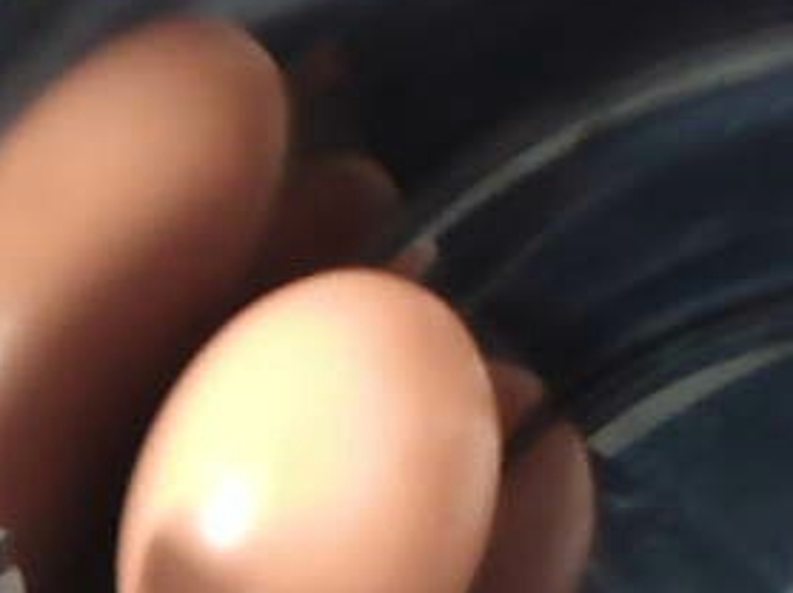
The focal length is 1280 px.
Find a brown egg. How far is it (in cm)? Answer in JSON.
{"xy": [306, 523], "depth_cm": 12.9}
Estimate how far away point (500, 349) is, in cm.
18.2
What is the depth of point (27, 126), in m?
0.14
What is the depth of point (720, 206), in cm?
17.7
